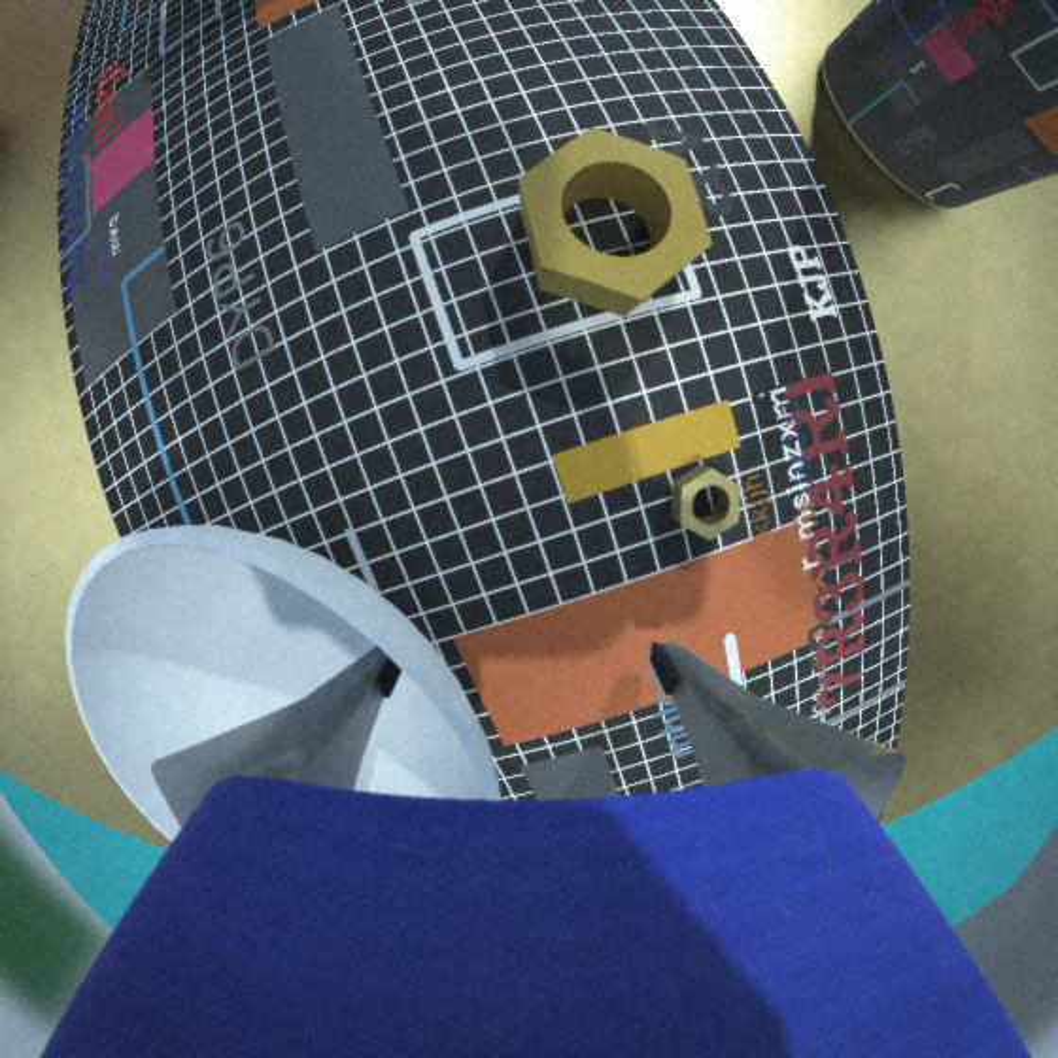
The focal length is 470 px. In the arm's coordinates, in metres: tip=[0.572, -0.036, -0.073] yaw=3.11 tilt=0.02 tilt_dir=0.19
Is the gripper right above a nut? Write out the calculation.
Nut: at (720, 511)
Where the gripper would land: (528, 632)
Error right in the picture ≈ 0.050 m
Error up in the picture ≈ 0.037 m
Picture right, in the arm's axes = (cos(yaw), sin(yaw)) = (cos(3.11), sin(3.11)) = (-1.000, 0.032)
Picture up, in the arm's axes = (-sin(yaw), cos(yaw)) = (-0.032, -1.000)
Move = error right · picture right + error up · picture up = 0.050 · (-1.000, 0.032) + 0.037 · (-0.032, -1.000) = (-0.051, -0.035) m
Goal = tip + move = (0.572, -0.036) + (-0.051, -0.035) = (0.521, -0.071) m
Length of the move = √((-0.051)² + (-0.035)²) = 0.062 m
Lined up (within 0.02 m)? 0.062 ≥ 0.02, so no
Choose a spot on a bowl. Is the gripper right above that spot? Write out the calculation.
Bowl: at (252, 656)
Where the gripper would land: (528, 632)
Error right in the picture ≈ -0.089 m
Error up in the picture ≈ -0.011 m
Picture right, in the arm's axes = (cos(yaw), sin(yaw)) = (cos(3.11), sin(3.11)) = (-1.000, 0.032)
Picture up, in the arm's axes = (-sin(yaw), cos(yaw)) = (-0.032, -1.000)
Move = error right · picture right + error up · picture up = -0.089 · (-1.000, 0.032) + (-0.011) · (-0.032, -1.000) = (0.089, 0.008) m
Goal = tip + move = (0.572, -0.036) + (0.089, 0.008) = (0.661, -0.028) m
Length of the move = √(0.089² + 0.008²) = 0.089 m
Lined up (within 0.02 m)? 0.089 ≥ 0.02, so no
